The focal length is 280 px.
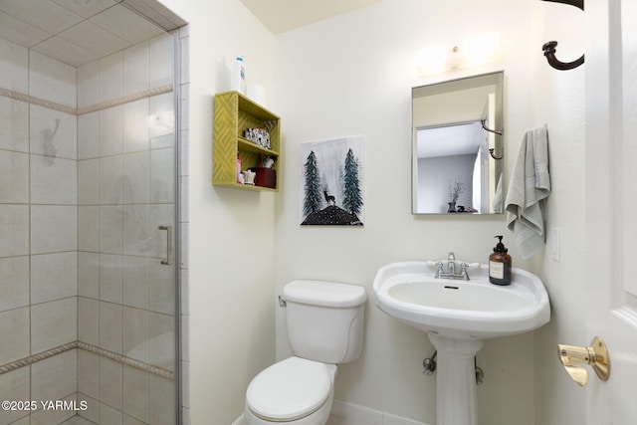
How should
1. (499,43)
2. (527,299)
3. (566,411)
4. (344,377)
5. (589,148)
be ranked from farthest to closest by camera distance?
(344,377)
(499,43)
(527,299)
(566,411)
(589,148)

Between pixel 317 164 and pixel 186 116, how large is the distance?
0.77m

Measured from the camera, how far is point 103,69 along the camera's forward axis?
138cm

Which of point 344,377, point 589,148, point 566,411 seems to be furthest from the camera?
point 344,377

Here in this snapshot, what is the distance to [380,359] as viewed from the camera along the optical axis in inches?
62.9

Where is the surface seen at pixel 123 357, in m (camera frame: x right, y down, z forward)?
(-0.98, 0.73, 1.39)

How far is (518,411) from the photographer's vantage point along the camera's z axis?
52.8 inches

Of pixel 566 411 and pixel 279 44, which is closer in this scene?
pixel 566 411

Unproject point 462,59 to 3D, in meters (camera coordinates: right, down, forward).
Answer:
(0.73, -0.78, 1.41)

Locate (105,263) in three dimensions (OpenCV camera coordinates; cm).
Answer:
(-109, 26, 142)

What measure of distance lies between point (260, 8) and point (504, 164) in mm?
1606

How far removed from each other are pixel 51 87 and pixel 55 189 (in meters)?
0.50

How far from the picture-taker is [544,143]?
1082 mm

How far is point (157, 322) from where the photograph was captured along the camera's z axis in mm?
1337

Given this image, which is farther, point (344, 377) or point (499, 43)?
point (344, 377)

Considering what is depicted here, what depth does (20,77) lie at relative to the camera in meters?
1.22

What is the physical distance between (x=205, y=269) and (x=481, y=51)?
1722 millimetres

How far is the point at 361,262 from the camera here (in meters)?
1.65

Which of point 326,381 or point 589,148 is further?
point 326,381

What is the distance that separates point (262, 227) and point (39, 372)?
4.11 ft

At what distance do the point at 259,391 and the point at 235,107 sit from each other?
1.28 meters

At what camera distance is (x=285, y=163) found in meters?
1.85

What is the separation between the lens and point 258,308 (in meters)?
1.72
